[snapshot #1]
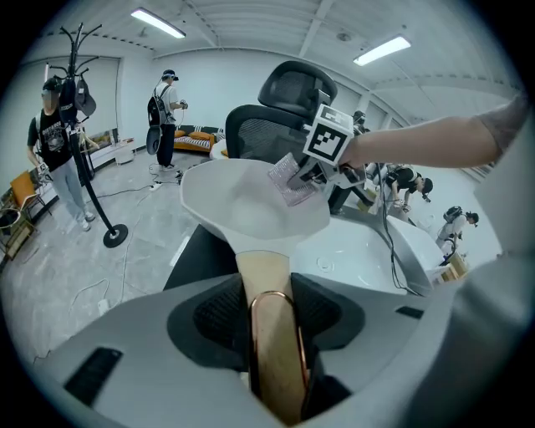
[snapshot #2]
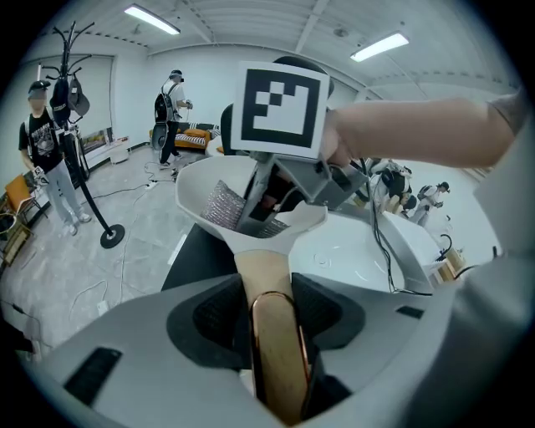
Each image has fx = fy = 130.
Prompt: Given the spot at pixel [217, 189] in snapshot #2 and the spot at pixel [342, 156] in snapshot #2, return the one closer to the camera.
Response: The spot at pixel [342, 156] in snapshot #2 is closest.

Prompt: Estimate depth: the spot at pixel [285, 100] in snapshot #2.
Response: Its depth is about 0.07 m.

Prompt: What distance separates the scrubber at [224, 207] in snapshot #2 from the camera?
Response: It's roughly 0.16 m from the lens.

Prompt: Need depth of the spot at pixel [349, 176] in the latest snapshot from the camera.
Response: About 0.13 m from the camera.

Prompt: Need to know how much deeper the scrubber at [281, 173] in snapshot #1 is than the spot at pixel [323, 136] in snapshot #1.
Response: My estimate is 0.16 m.

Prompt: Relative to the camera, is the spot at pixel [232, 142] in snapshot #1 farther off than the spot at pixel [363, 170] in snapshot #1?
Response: Yes.

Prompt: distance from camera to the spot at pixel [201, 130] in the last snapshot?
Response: 2.42 m from the camera.

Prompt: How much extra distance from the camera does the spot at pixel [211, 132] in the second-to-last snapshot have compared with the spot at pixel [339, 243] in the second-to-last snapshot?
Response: 2.33 m.

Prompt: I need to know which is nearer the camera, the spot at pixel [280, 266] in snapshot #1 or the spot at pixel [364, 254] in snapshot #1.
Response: The closer one is the spot at pixel [280, 266] in snapshot #1.

